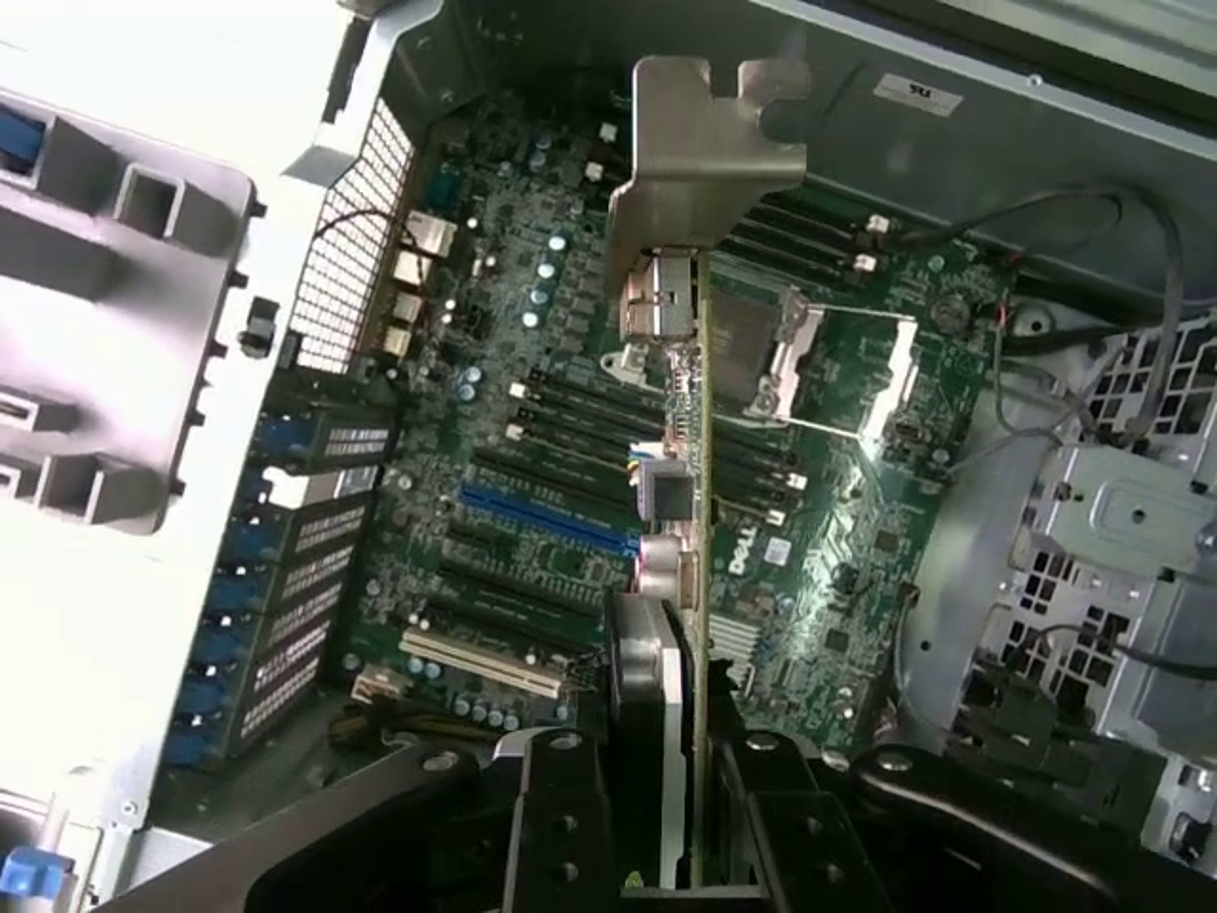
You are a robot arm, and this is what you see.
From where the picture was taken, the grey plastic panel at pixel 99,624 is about 41.8 cm away.
